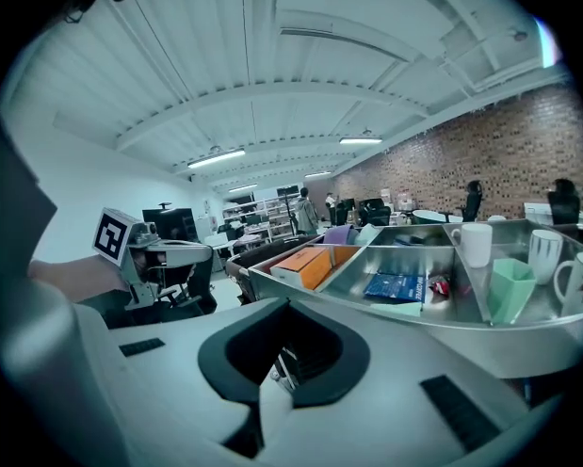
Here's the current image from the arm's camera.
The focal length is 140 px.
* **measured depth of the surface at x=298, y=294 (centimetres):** 22
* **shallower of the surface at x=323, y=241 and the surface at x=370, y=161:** surface at x=323, y=241
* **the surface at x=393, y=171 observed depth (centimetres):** 320
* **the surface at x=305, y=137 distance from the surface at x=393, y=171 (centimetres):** 253
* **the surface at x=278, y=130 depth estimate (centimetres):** 252
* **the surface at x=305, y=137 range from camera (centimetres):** 303
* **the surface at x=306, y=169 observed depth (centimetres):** 440
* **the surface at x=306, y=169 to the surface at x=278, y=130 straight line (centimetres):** 203
